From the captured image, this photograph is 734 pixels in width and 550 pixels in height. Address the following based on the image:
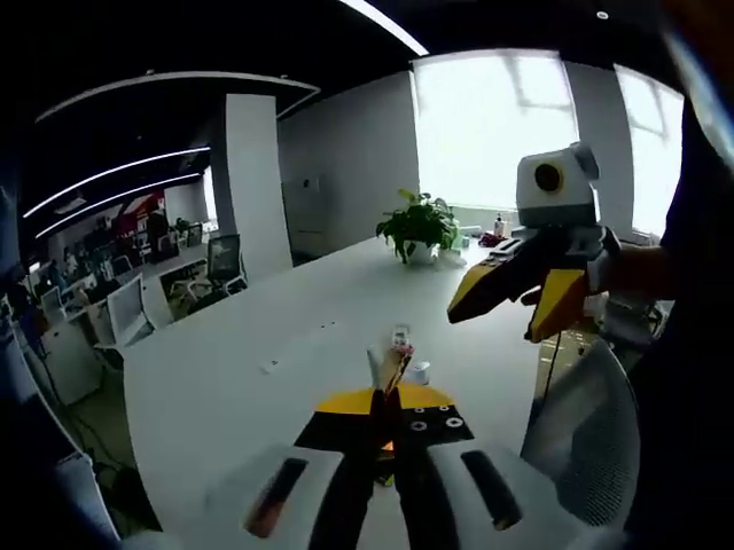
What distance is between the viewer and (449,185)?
7.793ft

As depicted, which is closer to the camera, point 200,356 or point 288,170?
point 200,356

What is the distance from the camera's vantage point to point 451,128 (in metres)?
2.118

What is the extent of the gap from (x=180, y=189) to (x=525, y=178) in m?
6.834

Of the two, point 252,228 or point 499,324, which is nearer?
point 499,324

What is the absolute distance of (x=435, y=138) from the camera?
89.07 inches

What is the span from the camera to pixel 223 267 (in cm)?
192.2

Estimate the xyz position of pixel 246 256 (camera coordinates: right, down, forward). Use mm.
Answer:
(-1498, -224, 2617)

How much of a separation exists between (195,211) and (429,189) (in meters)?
5.605

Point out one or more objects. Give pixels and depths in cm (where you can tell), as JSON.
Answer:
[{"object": "white table", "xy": [229, 367], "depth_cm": 54.9}, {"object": "small tube", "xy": [398, 344]}]

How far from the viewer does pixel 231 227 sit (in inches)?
98.85

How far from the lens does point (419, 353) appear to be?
57.4 cm

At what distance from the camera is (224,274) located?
1.910 meters

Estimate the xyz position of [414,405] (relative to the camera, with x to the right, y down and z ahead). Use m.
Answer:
(0.017, 0.052, 0.086)

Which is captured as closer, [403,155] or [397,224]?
[397,224]

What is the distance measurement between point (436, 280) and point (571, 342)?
1.614 m

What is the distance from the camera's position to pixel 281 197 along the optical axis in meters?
2.855

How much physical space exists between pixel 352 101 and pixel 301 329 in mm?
3052
